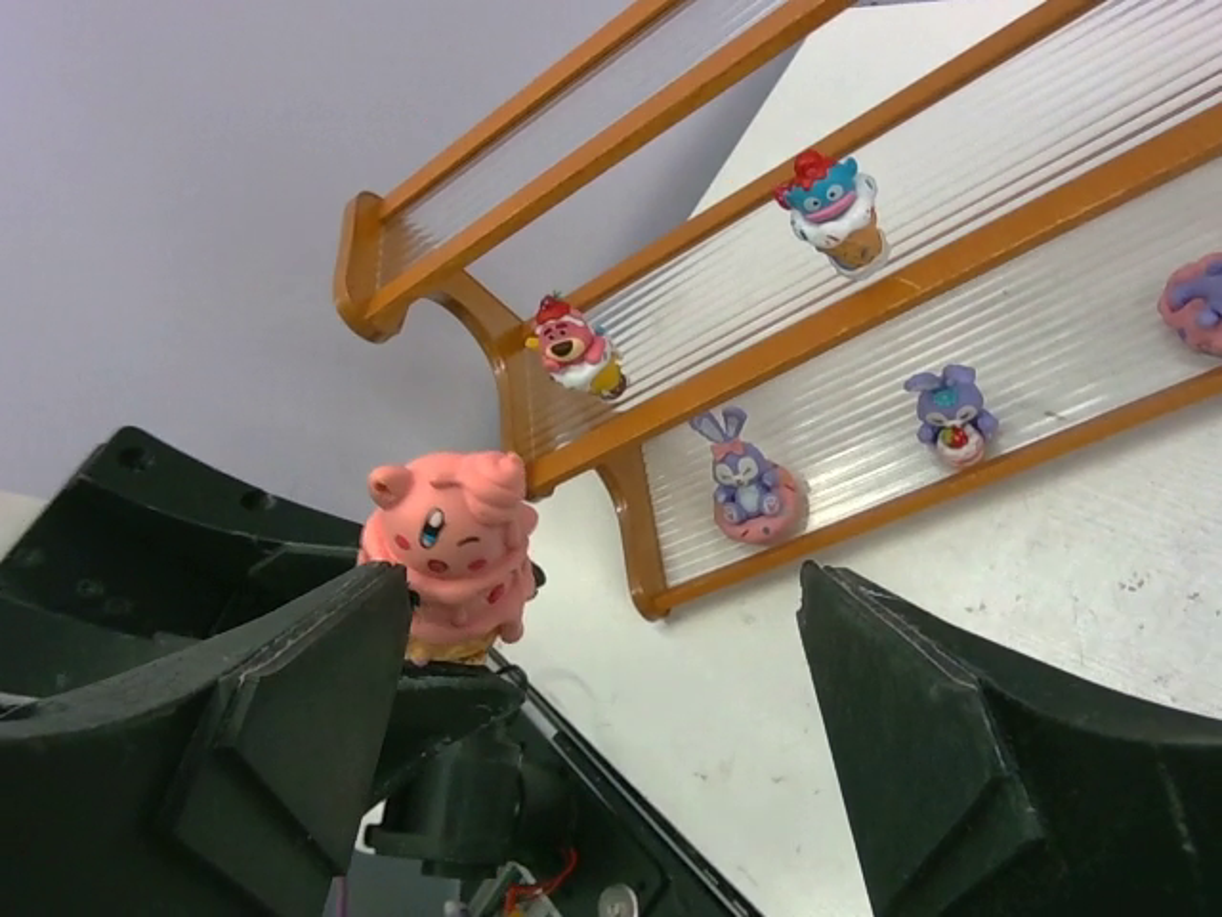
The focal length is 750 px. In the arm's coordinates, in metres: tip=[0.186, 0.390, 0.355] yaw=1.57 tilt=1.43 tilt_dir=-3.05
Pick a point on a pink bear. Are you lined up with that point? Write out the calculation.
Pink bear: at (451, 516)
Going straight down, the gripper lands at: (974, 769)
Offset right in the picture ≈ -0.020 m
Offset up in the picture ≈ 0.005 m
Picture right, in the arm's axes = (cos(yaw), sin(yaw)) = (cos(1.57), sin(1.57)) = (0.001, 1.000)
Picture up, in the arm's axes = (-sin(yaw), cos(yaw)) = (-1.000, 0.001)
Move = offset right · picture right + offset up · picture up = -0.020 · (0.001, 1.000) + 0.005 · (-1.000, 0.001) = (-0.005, -0.020) m
Target = tip + move = (0.186, 0.390) + (-0.005, -0.020) = (0.181, 0.370) m
Length of the move = √((-0.005)² + (-0.020)²) = 0.021 m
Lined up (within 0.02 m)? 0.021 ≥ 0.02, so no
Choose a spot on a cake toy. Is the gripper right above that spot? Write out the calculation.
Cake toy: at (957, 425)
Going straight down, the gripper lands at: (974, 769)
Offset right in the picture ≈ 0.041 m (measured parallel to the ground, though from here the point appears left of the landing spot)
Offset up in the picture ≈ 0.189 m
Picture right, in the arm's axes = (cos(yaw), sin(yaw)) = (cos(1.57), sin(1.57)) = (0.001, 1.000)
Picture up, in the arm's axes = (-sin(yaw), cos(yaw)) = (-1.000, 0.001)
Move = offset right · picture right + offset up · picture up = 0.041 · (0.001, 1.000) + 0.189 · (-1.000, 0.001) = (-0.189, 0.041) m
Target = tip + move = (0.186, 0.390) + (-0.189, 0.041) = (-0.003, 0.431) m
Length of the move = √((-0.189)² + 0.041²) = 0.193 m
Lined up (within 0.02 m)? 0.193 ≥ 0.02, so no
